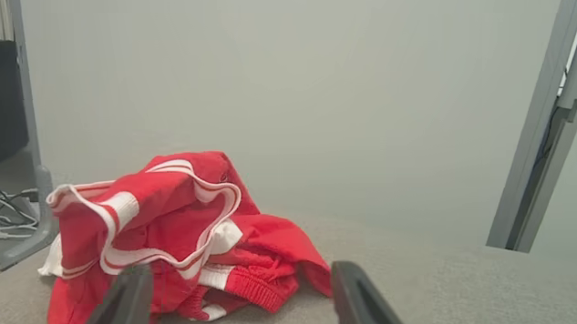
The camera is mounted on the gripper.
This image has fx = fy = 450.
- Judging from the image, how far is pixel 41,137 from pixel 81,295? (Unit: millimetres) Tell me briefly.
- Estimated: 836 millimetres.
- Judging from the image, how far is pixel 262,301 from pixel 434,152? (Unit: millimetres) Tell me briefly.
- Estimated: 544 millimetres.
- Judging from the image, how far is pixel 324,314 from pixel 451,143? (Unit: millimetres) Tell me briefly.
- Estimated: 513 millimetres.
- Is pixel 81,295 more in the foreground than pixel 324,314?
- Yes.
